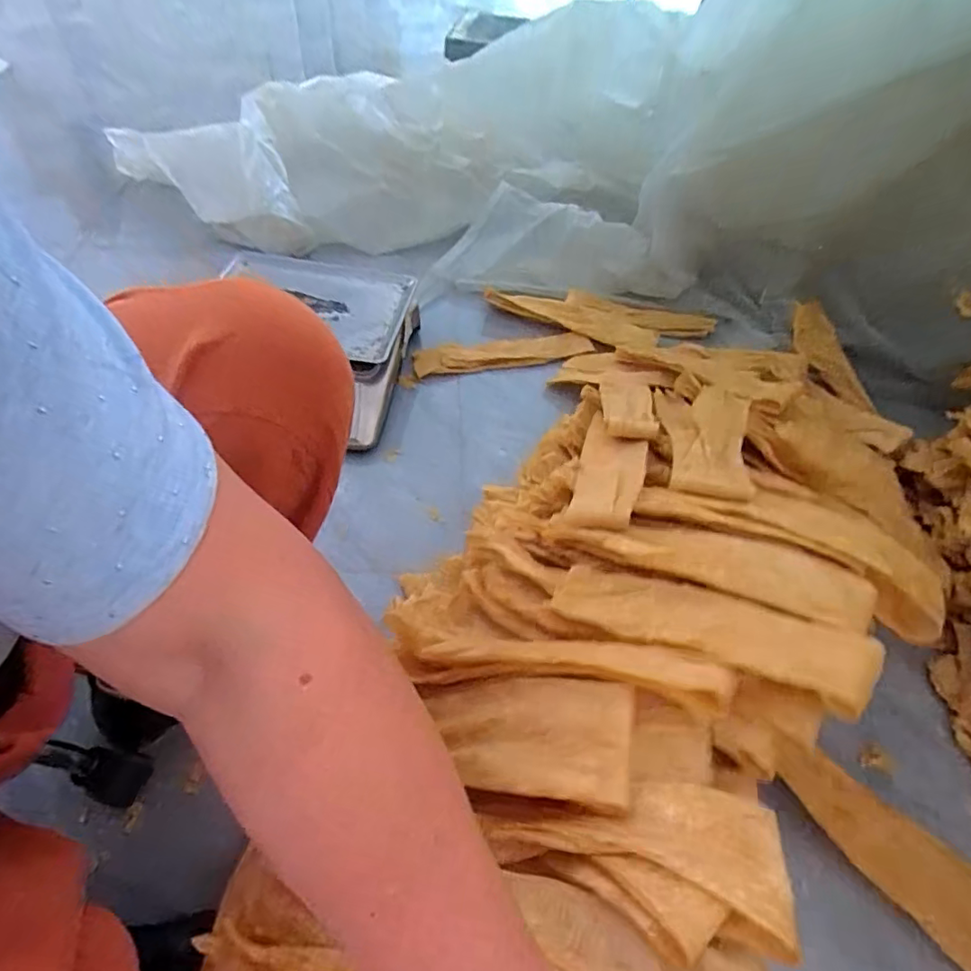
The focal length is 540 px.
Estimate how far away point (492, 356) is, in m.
1.00
